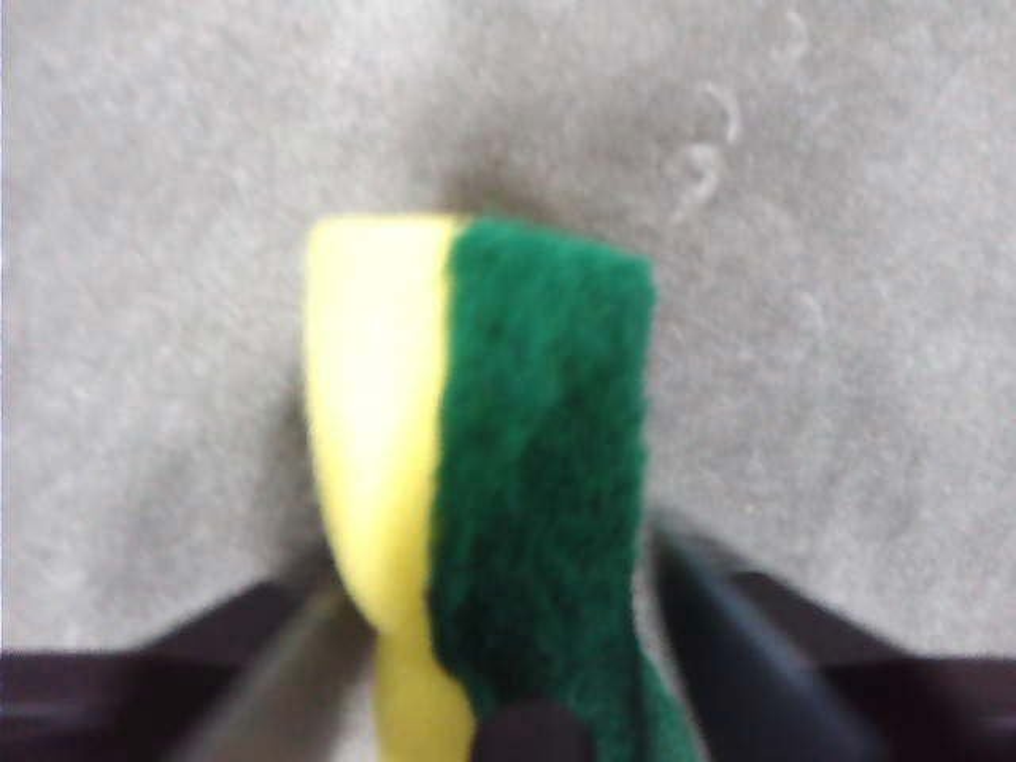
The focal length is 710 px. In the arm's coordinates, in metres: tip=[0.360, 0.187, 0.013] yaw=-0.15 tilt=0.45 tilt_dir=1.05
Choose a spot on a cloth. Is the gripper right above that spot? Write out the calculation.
Cloth: pixel (475, 475)
Going straight down, the gripper lands at: (519, 517)
Offset right in the picture ≈ -0.013 m
Offset up in the picture ≈ 0.011 m
Picture right, in the arm's axes = (cos(yaw), sin(yaw)) = (cos(-0.15), sin(-0.15)) = (0.989, -0.149)
Picture up, in the arm's axes = (-sin(yaw), cos(yaw)) = (0.149, 0.989)
Move = offset right · picture right + offset up · picture up = -0.013 · (0.989, -0.149) + 0.011 · (0.149, 0.989) = (-0.011, 0.013) m
New position = tip + move = (0.360, 0.187) + (-0.011, 0.013) = (0.349, 0.200) m
Length of the move = √((-0.011)² + 0.013²) = 0.017 m
Lined up (within 0.02 m)? 0.017 < 0.02, so yes
